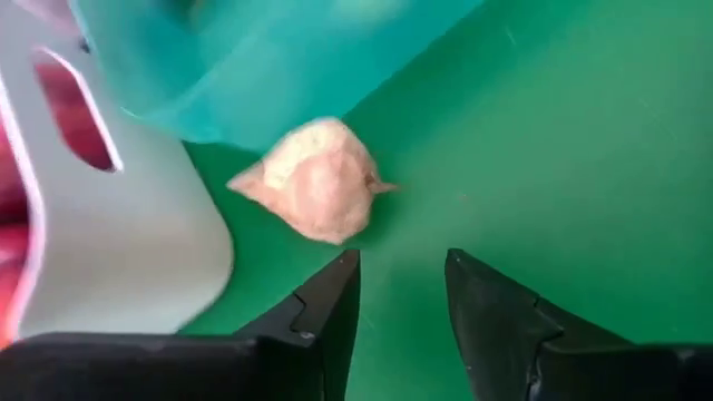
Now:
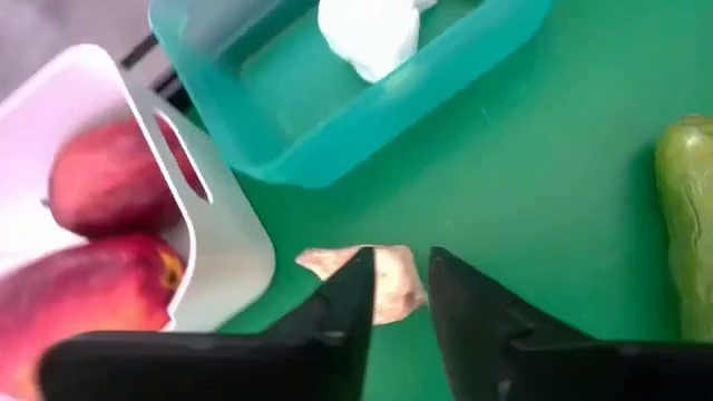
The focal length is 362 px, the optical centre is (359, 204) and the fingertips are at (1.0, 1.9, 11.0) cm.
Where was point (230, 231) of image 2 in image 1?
[160, 211]
